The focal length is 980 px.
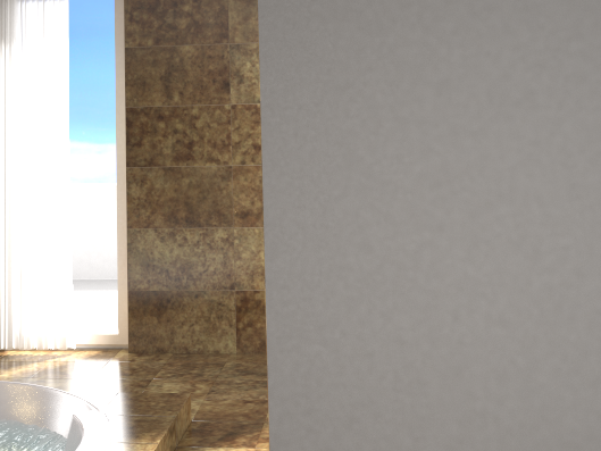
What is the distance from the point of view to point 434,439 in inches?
77.8

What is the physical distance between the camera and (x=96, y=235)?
8.56 m

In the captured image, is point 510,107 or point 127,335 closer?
point 510,107

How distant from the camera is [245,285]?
5880 millimetres

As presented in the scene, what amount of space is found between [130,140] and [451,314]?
13.6 feet

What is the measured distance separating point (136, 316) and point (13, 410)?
4.83 ft

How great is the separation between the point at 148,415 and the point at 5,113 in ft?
7.61

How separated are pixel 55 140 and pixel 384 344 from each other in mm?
4254

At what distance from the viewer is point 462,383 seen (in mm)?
1959

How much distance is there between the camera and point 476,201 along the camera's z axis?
1914 millimetres

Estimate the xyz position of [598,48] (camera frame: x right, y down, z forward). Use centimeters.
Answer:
(56, -33, 186)

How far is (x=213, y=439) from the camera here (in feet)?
14.8

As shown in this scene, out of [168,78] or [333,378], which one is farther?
[168,78]

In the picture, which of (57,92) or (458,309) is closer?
(458,309)

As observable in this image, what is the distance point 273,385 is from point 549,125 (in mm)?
722

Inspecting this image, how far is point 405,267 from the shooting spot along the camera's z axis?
1.94m

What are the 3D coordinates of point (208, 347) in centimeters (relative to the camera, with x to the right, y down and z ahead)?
(-54, 68, 594)

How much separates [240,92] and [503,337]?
399 cm

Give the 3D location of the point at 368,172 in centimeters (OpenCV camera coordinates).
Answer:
(13, -10, 192)

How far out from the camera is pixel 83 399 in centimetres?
435

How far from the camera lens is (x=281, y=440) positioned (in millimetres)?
2000
